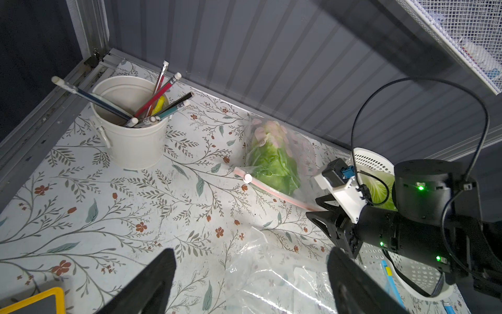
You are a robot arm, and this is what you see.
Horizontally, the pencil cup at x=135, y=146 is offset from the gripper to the left.
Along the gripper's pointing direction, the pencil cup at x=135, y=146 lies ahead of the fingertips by 17.6 centimetres.
